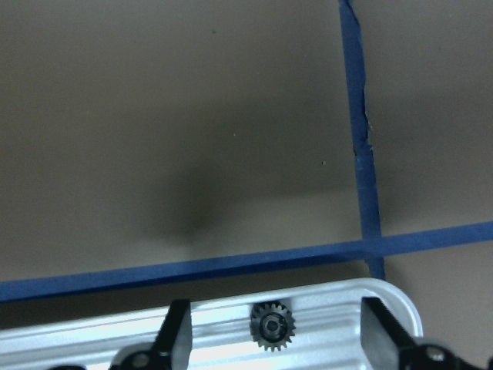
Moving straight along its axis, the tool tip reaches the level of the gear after 0.6 cm.
